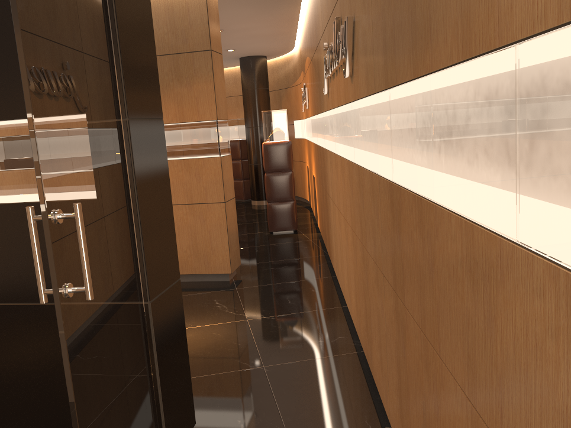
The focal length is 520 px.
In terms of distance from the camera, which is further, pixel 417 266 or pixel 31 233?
pixel 417 266

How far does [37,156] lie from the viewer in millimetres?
1559

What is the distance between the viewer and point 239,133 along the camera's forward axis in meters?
12.6

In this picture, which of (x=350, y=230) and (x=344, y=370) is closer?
(x=344, y=370)

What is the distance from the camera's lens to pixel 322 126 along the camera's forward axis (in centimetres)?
619

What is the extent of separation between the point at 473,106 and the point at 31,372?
2.54 meters

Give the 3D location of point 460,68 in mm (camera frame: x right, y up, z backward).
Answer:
(451, 377, -1356)

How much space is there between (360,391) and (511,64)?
9.08 ft

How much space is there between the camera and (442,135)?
1.55 metres

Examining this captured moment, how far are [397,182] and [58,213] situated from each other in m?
1.33

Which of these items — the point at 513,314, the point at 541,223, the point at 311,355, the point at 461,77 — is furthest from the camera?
the point at 311,355

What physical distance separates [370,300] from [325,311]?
5.63 ft

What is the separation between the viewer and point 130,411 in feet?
7.31

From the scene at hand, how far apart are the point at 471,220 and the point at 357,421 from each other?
6.86 ft

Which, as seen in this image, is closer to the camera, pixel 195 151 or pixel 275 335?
pixel 275 335

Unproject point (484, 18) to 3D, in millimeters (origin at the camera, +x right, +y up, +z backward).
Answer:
(441, 433, -1162)

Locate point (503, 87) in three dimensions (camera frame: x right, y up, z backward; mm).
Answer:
(458, 265, -1100)

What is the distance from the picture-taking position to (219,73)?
19.3ft

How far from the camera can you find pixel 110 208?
2153 millimetres

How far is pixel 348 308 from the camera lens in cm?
492

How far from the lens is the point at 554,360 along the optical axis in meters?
0.96

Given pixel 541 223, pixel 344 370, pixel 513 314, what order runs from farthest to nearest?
pixel 344 370 > pixel 513 314 > pixel 541 223

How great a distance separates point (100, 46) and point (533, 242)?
1.86m
